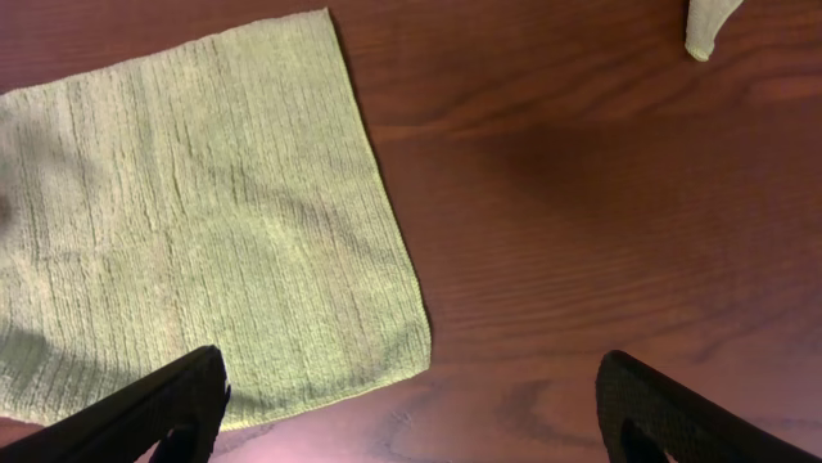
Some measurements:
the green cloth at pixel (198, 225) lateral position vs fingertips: Left by 16.0 cm.
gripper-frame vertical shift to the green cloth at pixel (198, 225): Down by 5.7 cm.
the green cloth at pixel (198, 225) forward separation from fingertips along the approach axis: 21.4 cm.
